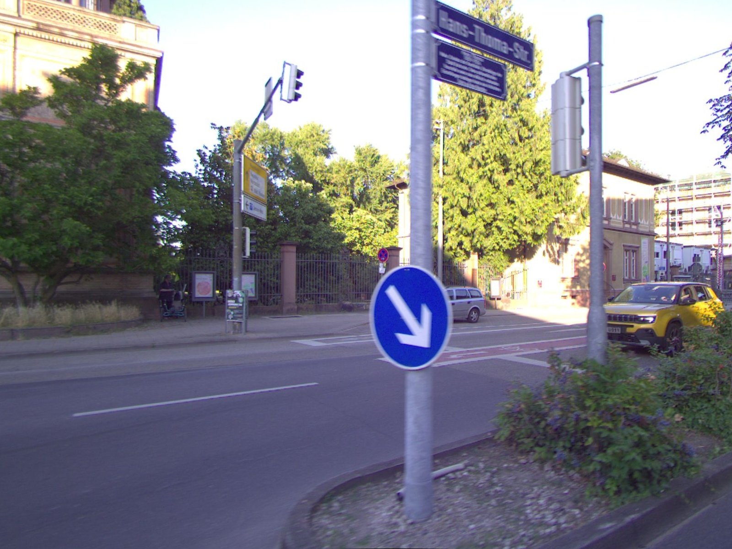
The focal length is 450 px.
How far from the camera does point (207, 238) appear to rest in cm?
2153

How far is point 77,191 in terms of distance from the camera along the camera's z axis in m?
12.1

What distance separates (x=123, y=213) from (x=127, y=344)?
417cm

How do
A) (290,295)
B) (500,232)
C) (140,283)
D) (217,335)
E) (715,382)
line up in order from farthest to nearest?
(500,232), (290,295), (140,283), (217,335), (715,382)

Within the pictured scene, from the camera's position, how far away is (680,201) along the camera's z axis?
7417 centimetres

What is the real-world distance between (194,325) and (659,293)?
535 inches

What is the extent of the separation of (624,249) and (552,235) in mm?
10161

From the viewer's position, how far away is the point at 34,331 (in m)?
12.4

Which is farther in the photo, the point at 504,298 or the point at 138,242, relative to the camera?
the point at 504,298

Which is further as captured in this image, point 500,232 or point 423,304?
point 500,232

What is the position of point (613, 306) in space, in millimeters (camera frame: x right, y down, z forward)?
(5323, 667, 9305)

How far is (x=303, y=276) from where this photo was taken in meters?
23.2

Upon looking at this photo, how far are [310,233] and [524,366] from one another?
15.4 m

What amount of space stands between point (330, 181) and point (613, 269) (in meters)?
30.1

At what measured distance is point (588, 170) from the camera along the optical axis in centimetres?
351

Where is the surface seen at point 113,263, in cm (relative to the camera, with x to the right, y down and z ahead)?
(-821, -35, 1535)

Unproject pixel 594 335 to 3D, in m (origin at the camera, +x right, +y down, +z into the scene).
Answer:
(1.83, 0.46, 3.47)

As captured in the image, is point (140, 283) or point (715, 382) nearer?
point (715, 382)

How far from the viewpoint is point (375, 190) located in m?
54.9

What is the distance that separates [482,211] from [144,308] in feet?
54.1

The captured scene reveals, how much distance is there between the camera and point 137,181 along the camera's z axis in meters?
15.3

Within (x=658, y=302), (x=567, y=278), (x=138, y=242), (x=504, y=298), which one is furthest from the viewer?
(x=567, y=278)

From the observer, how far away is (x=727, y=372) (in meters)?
4.68
